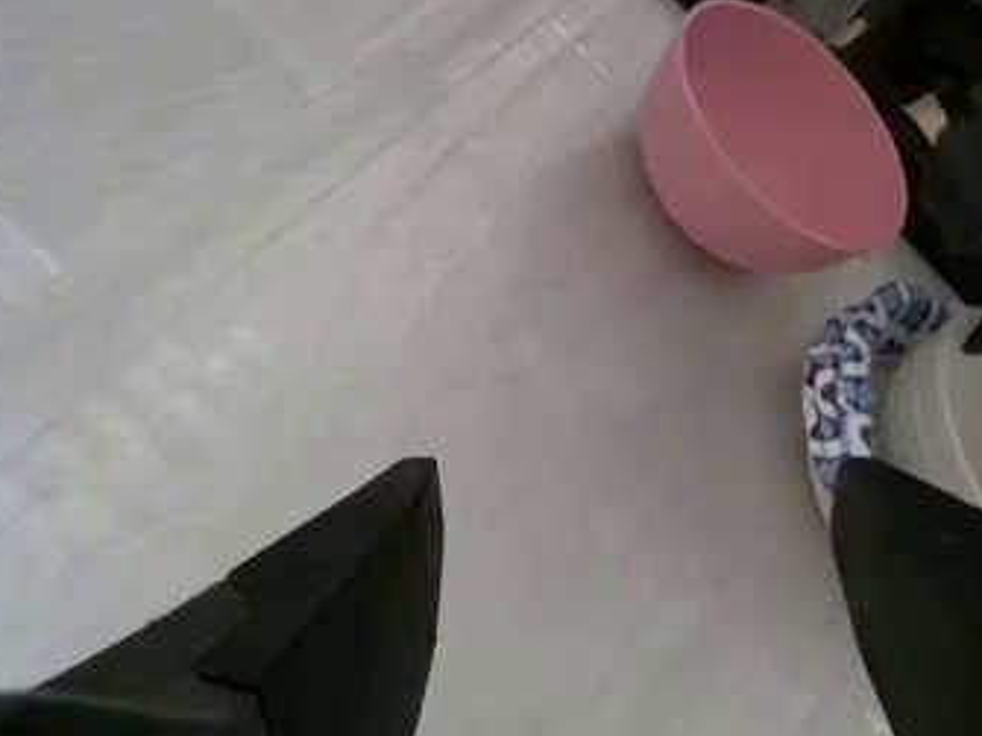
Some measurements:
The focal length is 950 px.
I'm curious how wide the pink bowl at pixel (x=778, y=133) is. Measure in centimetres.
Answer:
14.1
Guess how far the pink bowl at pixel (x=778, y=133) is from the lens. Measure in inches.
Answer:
20.4
